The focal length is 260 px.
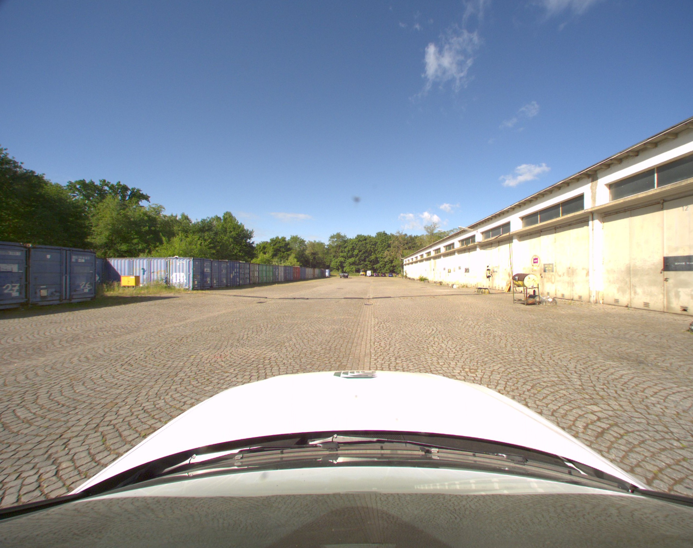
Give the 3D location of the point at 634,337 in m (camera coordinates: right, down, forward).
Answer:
(5.99, 1.36, 5.48)

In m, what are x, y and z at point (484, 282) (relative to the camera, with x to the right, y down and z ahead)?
(11.27, 0.86, 21.90)

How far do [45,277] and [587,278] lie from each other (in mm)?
23406

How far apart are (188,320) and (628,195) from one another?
53.7 feet

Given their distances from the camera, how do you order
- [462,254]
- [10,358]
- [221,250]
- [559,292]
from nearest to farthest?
[10,358] → [559,292] → [462,254] → [221,250]

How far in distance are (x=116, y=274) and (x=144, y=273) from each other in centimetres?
225

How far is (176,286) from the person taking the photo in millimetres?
20099

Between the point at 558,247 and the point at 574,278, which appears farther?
the point at 558,247

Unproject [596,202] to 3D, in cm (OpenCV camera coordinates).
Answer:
(1017, -285, 1075)

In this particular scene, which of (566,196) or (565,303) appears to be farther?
(566,196)

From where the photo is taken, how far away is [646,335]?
558 centimetres

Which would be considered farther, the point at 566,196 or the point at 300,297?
the point at 300,297

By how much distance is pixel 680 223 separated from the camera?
7.94m

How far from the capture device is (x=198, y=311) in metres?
10.8

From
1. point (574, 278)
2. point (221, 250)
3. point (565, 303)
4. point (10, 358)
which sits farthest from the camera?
point (221, 250)

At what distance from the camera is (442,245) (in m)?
34.3

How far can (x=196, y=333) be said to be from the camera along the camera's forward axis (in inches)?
263

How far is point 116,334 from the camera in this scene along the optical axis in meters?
6.75

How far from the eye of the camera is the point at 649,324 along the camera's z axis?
21.6ft

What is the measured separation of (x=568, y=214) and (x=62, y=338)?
18382mm

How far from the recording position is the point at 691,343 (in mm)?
4965

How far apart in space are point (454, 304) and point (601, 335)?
6.18 m

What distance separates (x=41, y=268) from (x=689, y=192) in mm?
23350
